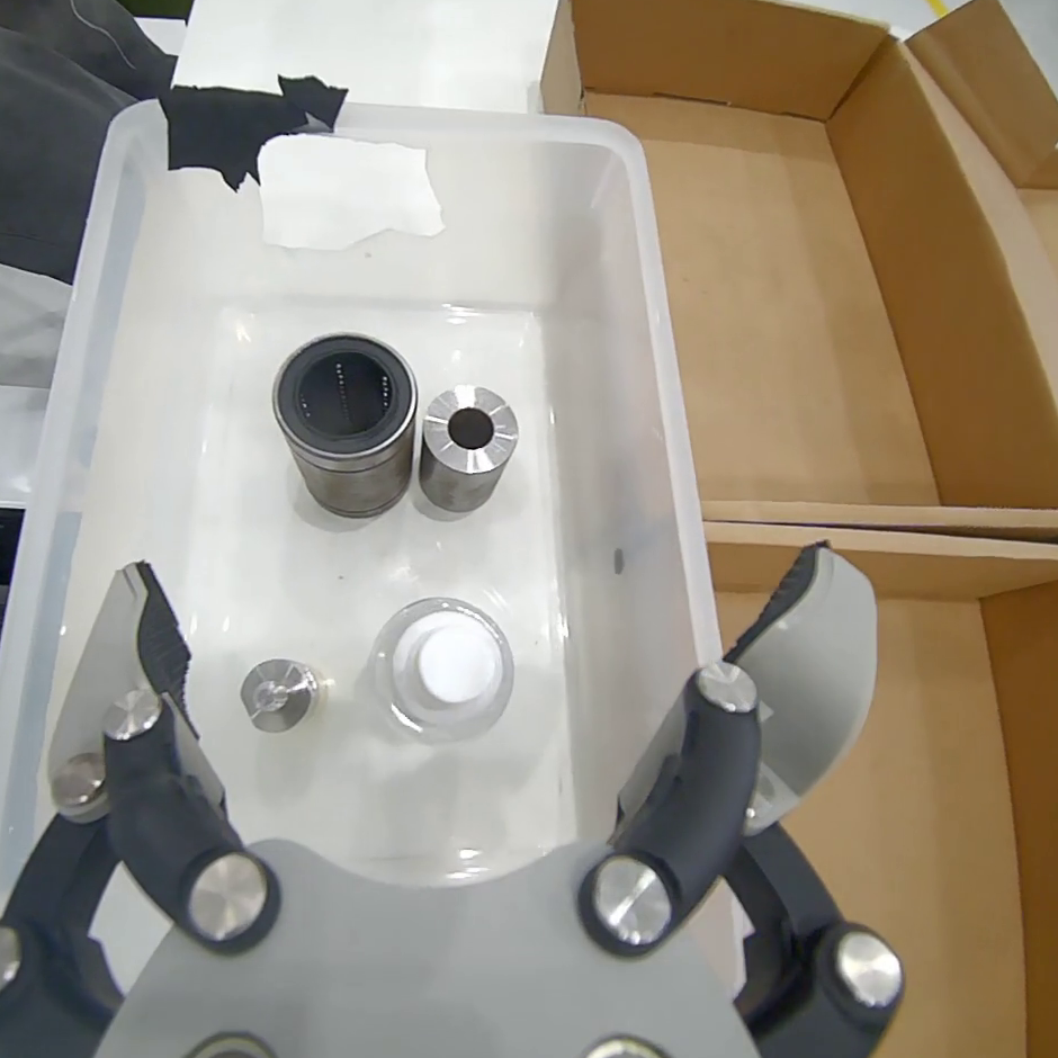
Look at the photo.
<question>The white label seen at (x=343, y=193) width (cm)?</question>
<answer>4.4 centimetres</answer>
<question>Need depth of the white label seen at (x=343, y=193) from the camera. (Unit: cm)</question>
<answer>22.3 centimetres</answer>
<question>how big is the white label seen at (x=343, y=193) lengthwise
(Unit: cm)</question>
<answer>7.1 centimetres</answer>
<question>Tell me the distance from the camera to the smaller steel bushing seen at (x=469, y=448). (Unit: cm)</question>
<answer>22.4 centimetres</answer>
